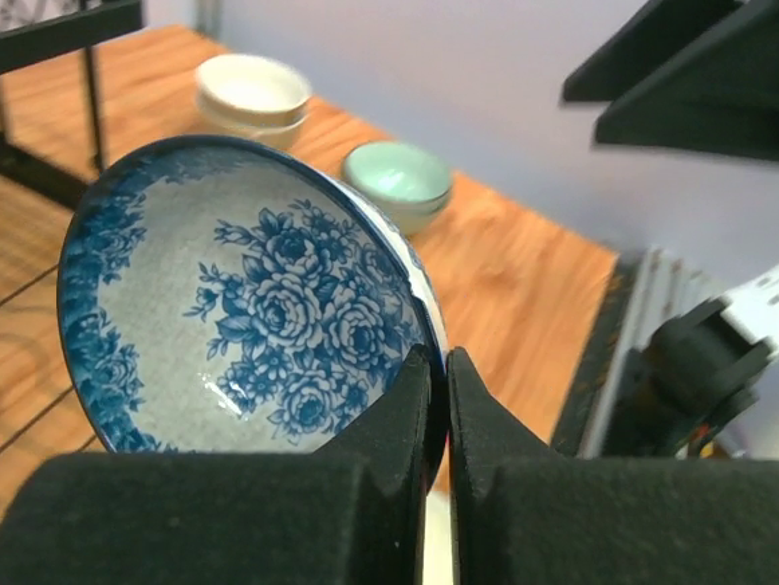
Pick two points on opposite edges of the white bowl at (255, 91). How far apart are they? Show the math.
Actual size ≈ 11.5 cm
Opposite edges: (196, 83), (309, 98)
Apparent size = sqrt((309 - 196)^2 + (98 - 83)^2) = 114 px
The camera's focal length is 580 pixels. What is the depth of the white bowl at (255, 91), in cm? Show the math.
Distance = focal length * actual size / apparent size = 580 * 11.5 / 114 = 58.5 cm
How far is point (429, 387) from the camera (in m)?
0.111
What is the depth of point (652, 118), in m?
0.226
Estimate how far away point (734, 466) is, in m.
0.034
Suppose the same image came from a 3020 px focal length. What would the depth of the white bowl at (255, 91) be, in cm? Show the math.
Distance = focal length * actual size / apparent size = 3020 * 11.5 / 114 = 304.6 cm
